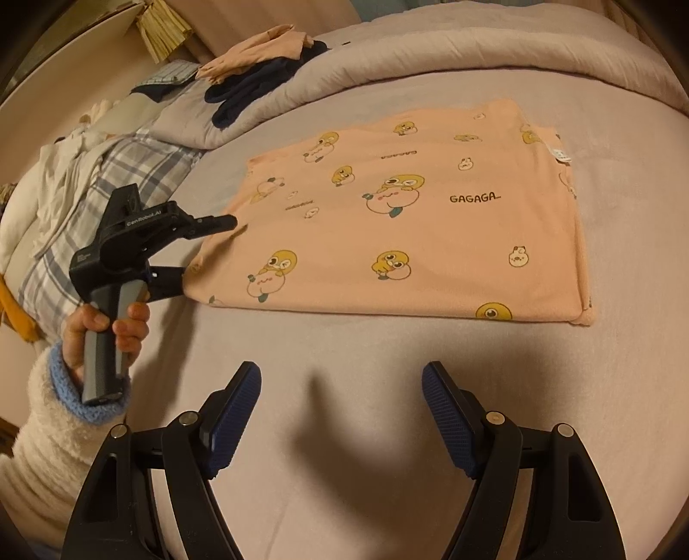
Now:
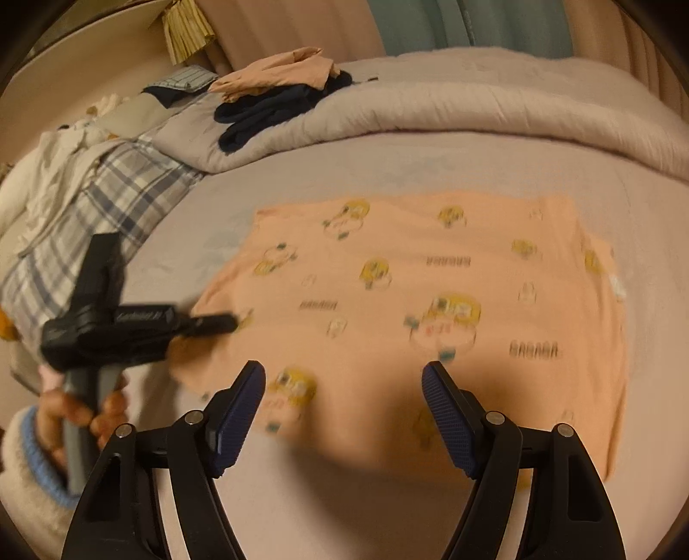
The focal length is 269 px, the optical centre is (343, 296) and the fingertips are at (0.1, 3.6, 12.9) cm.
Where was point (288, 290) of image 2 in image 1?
[276, 204]
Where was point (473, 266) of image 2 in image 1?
[418, 153]
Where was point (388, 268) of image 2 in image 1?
[351, 170]
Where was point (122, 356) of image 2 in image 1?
[138, 270]
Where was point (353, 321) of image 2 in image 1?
[324, 206]
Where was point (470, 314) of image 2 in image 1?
[415, 184]
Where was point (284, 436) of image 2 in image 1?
[271, 301]
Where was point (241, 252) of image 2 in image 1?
[238, 194]
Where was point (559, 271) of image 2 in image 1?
[498, 148]
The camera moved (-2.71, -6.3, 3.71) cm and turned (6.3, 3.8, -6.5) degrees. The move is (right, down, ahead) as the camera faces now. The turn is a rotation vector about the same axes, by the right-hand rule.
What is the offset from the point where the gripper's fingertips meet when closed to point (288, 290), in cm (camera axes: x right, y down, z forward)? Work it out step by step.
In image 1: (276, 204)
Lens distortion: too large to triangulate
Estimated depth ≈ 20.4 cm
Right of the camera = (x − centre x) × depth ÷ focal length = (288 − 343) × 20.4 ÷ 269 = -4.2 cm
Down from the camera = (y − centre y) × depth ÷ focal length = (290 − 296) × 20.4 ÷ 269 = -0.5 cm
Offset = (right, down, depth) − fingertips = (-4.2, -0.5, 20.4) − (0.1, 3.6, 12.9) = (-4.3, -4.1, 7.5) cm
Between the fingers? no
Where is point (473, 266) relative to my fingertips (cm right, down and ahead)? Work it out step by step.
In image 1: (418, 153)
Lens distortion: too large to triangulate
Estimated depth ≈ 15.7 cm
Right of the camera ≈ 8.3 cm
Down from the camera ≈ -1.9 cm
Offset = (right, down, depth) − fingertips = (8.3, -1.9, 15.7) − (0.1, 3.6, 12.9) = (8.2, -5.5, 2.8) cm
Between the fingers? no
